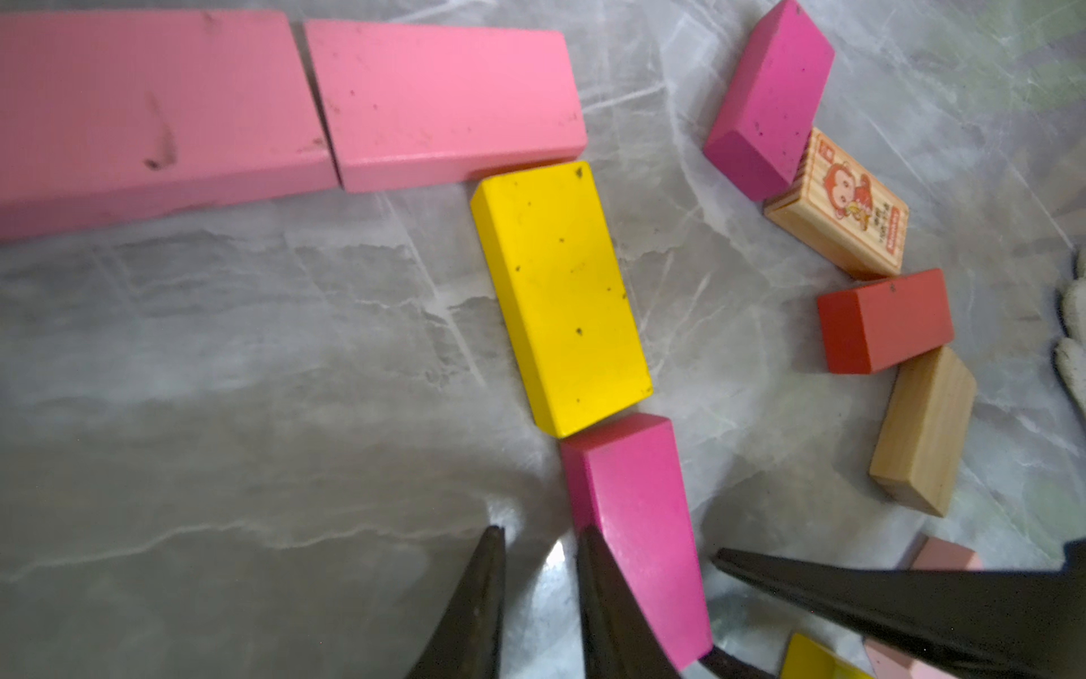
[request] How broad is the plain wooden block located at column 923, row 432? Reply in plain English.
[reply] The width of the plain wooden block located at column 923, row 432 is 1.3 inches.
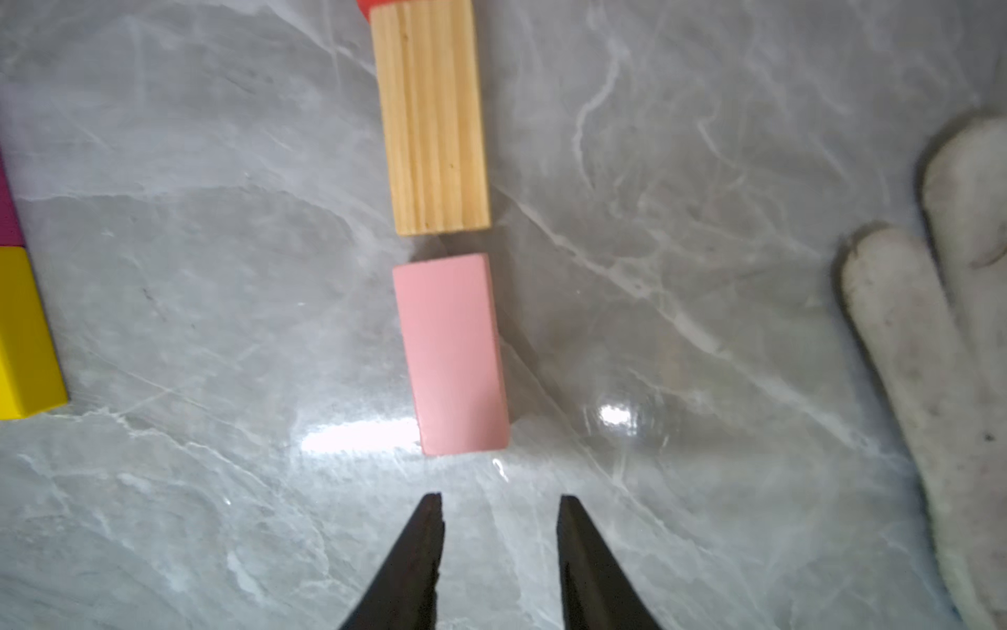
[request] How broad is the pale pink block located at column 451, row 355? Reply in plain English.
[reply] The width of the pale pink block located at column 451, row 355 is 1.2 inches.
